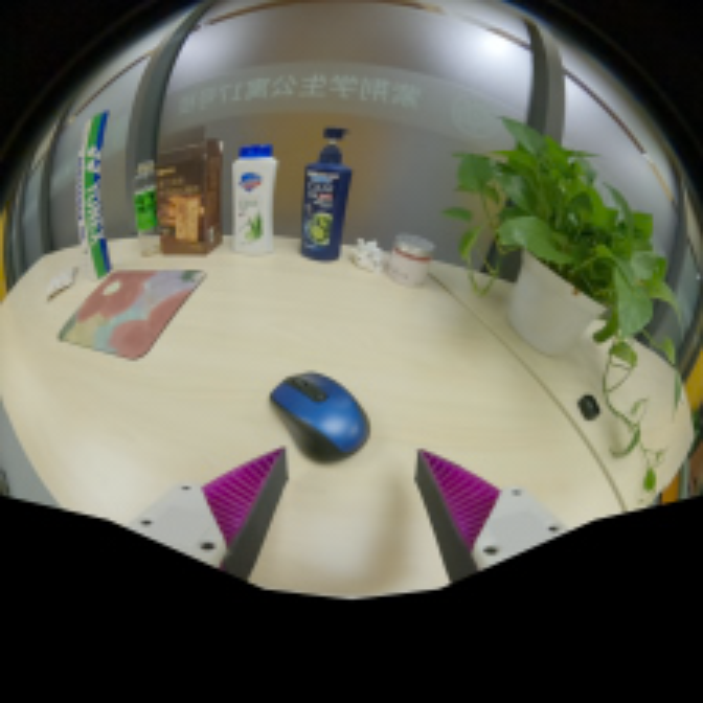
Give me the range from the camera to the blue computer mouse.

206 millimetres.

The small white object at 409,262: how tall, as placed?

72 millimetres.

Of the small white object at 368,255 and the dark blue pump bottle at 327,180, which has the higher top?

The dark blue pump bottle.

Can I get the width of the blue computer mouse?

56 millimetres.

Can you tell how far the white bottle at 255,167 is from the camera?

348 millimetres.

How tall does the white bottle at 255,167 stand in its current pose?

192 millimetres.

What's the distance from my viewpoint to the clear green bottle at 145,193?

341 millimetres.

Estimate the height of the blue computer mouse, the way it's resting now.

36 millimetres.

